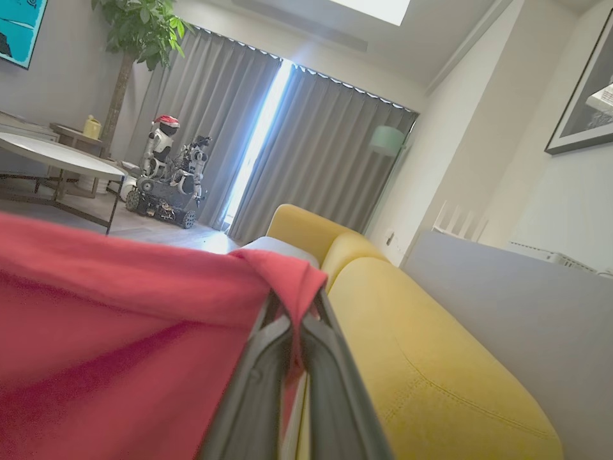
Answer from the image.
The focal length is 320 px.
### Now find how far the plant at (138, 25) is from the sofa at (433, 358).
347.0 centimeters

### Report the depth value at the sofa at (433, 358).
46.8 centimeters

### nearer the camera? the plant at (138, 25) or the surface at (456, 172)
The surface at (456, 172)

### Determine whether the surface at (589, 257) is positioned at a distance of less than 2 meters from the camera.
Yes

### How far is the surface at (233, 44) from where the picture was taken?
364.8 centimeters

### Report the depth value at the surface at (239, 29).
357.2 centimeters

